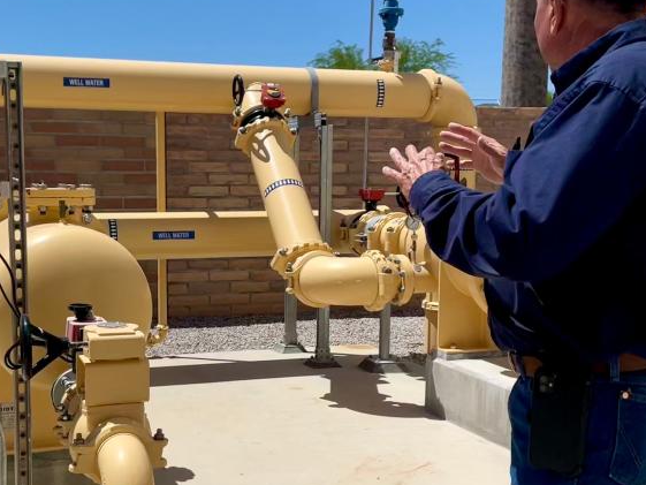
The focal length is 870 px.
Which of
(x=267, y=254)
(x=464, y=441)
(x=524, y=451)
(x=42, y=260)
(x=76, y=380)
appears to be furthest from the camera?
(x=267, y=254)

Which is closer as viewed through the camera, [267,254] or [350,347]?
[267,254]

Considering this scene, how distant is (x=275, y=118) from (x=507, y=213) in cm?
436

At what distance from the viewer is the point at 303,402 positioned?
18.4 ft

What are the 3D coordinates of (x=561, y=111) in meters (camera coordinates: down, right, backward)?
(-0.22, 0.41, -1.55)

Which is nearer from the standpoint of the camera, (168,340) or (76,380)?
(76,380)

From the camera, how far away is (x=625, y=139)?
1483mm

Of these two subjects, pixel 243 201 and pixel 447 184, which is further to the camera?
pixel 243 201

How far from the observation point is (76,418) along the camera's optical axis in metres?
2.38

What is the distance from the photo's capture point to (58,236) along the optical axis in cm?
323

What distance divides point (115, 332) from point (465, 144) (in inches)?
38.9

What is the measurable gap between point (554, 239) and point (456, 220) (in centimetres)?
21

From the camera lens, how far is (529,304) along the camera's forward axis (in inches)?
65.5

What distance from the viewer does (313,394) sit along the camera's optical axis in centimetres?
581

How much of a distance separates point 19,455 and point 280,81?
13.5ft

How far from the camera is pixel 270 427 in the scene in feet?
16.5

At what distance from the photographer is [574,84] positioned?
5.21 ft

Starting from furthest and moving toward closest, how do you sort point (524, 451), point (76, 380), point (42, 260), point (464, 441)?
point (464, 441) → point (42, 260) → point (76, 380) → point (524, 451)

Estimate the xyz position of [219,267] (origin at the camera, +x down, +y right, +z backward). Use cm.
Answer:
(25, -104, -864)

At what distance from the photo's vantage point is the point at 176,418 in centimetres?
514

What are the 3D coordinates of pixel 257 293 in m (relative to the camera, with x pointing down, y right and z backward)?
(0.52, -0.67, -8.84)

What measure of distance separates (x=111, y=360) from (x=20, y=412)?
46cm

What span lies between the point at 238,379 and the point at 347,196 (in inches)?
131
